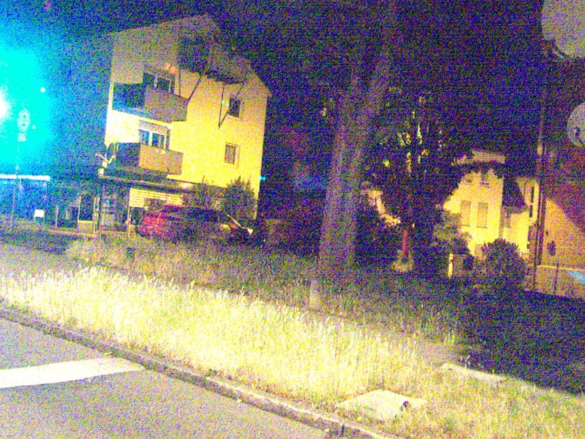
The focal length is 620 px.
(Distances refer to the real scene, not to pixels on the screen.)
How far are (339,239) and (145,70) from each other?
76.6ft

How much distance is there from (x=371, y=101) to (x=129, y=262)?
5.72 meters

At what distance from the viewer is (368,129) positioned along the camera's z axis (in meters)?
11.9

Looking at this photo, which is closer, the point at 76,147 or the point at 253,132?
the point at 76,147

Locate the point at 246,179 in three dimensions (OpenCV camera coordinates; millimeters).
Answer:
(-2617, -2267, 38182)

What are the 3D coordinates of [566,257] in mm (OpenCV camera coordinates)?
(9295, 1220, 19960)

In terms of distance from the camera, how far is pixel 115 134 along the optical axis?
31.2m

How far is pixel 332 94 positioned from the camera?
78.0 ft

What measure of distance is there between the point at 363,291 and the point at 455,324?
241 centimetres

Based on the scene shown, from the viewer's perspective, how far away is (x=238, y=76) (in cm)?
3448

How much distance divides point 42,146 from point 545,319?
2948cm

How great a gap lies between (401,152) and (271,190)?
108 feet

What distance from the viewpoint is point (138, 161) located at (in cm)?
3057

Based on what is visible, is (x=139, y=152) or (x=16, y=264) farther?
(x=139, y=152)

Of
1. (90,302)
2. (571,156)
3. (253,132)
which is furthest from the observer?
(253,132)

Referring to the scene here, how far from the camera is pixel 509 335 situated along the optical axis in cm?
887

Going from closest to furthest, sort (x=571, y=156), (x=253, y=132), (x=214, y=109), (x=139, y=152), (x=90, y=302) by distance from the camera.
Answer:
(x=90, y=302) → (x=571, y=156) → (x=139, y=152) → (x=214, y=109) → (x=253, y=132)

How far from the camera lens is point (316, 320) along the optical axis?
8909 mm

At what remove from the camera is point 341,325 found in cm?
878

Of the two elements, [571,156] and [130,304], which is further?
[571,156]

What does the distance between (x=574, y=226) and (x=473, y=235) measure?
2099cm

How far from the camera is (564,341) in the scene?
29.7 ft

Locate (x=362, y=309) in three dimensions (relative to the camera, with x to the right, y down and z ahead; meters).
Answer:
(1.14, 1.40, 9.94)
